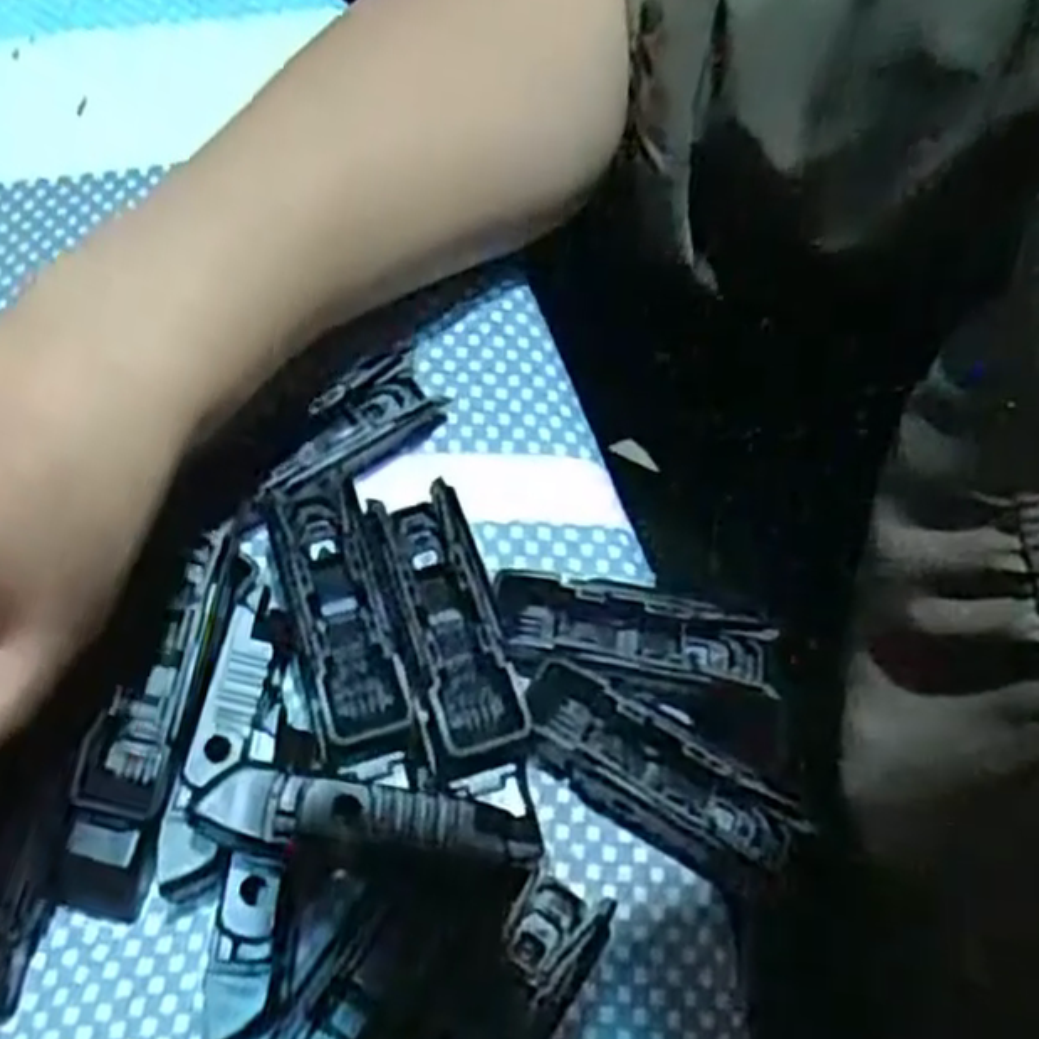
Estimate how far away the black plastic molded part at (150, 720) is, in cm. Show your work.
Edge pixels: (228, 520), (107, 919)
Real size ≈ 9.0 cm
Size in pixels = √((228 - 107)² + (919 - 520)²) = 417 px
Focal length ≈ 1110 px
Depth = focal length × real size / size in pixels = 1110 × 9.0 / 417 = 24.0 cm
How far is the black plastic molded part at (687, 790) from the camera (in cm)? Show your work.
Edge pixels: (526, 689), (785, 865)
Real size ≈ 6.8 cm
Size in pixels = √((785 - 526)² + (865 - 689)²) = 313 px
Depth = focal length × real size / size in pixels = 1110 × 6.8 / 313 = 24.1 cm
